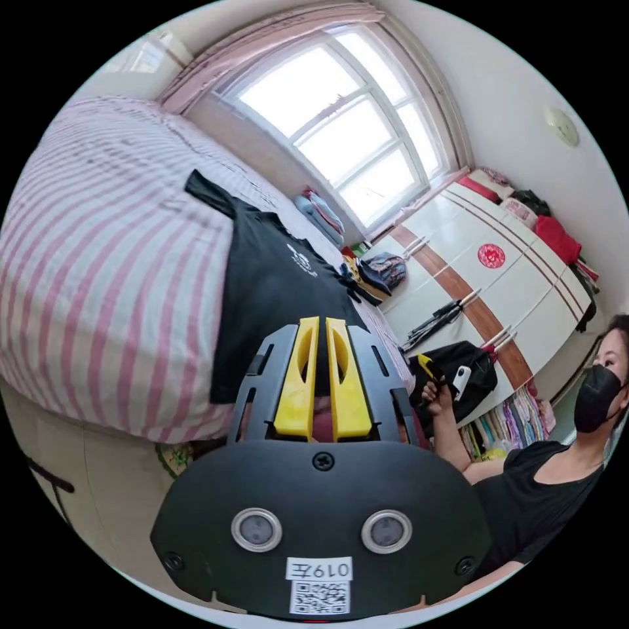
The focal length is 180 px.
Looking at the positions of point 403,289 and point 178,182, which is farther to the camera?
point 403,289

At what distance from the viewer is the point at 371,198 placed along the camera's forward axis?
2381 millimetres

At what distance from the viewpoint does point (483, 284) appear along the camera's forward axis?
1406mm

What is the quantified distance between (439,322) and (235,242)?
1.835m

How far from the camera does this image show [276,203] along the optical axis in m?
1.012

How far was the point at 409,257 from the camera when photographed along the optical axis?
2.033 metres

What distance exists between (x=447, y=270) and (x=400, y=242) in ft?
2.500

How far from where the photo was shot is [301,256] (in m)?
0.668

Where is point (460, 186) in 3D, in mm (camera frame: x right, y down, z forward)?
(2057, -1927, 1776)

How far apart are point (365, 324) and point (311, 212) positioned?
1.353 meters

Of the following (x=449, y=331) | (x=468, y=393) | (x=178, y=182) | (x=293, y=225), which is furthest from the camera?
(x=449, y=331)

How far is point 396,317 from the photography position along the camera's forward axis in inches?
75.84

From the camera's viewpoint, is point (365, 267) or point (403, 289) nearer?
point (365, 267)

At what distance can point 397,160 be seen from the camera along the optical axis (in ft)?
6.430

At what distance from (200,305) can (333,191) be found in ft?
8.119

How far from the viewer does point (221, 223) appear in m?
0.371

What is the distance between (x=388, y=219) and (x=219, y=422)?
10.226 ft

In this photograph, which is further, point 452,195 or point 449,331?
point 452,195

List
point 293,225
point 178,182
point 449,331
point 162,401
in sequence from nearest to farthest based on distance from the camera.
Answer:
point 162,401 < point 178,182 < point 293,225 < point 449,331

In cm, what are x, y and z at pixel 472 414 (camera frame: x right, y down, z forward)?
(134.1, 83.6, 114.7)

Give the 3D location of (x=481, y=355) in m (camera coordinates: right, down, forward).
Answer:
(1.420, 0.318, 1.214)

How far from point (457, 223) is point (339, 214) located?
1534mm

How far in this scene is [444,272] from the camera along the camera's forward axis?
1.710 metres
